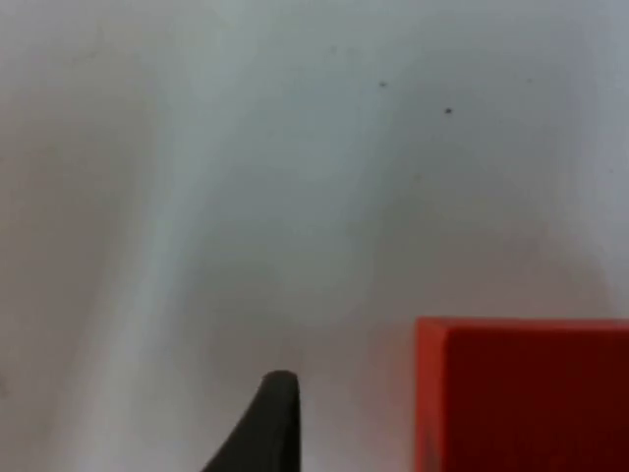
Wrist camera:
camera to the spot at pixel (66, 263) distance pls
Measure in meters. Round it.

Roughly 0.16 meters.

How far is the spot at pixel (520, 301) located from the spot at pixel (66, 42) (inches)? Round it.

Roughly 6 inches.

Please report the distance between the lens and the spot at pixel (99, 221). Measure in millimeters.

Roughly 163 millimeters.

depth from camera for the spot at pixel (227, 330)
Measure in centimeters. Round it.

Roughly 16 centimeters.

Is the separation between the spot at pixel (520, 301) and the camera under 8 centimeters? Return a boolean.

False

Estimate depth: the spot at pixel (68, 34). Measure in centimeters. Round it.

Roughly 17 centimeters.

